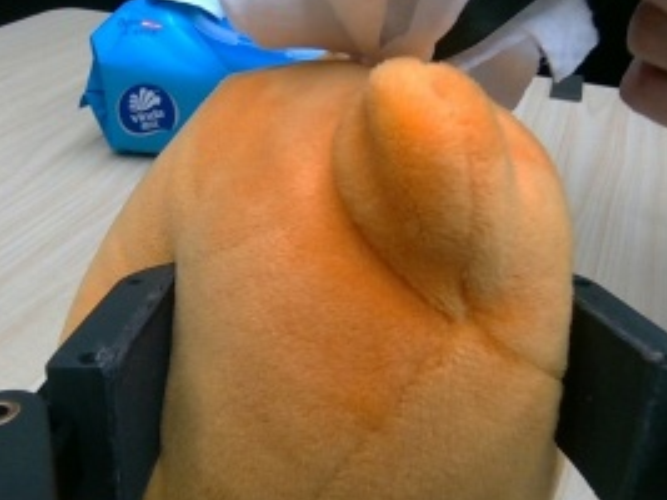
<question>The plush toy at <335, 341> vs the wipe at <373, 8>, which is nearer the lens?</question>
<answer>The plush toy at <335, 341> and the wipe at <373, 8> differ in depth, and the closer of them is the plush toy.</answer>
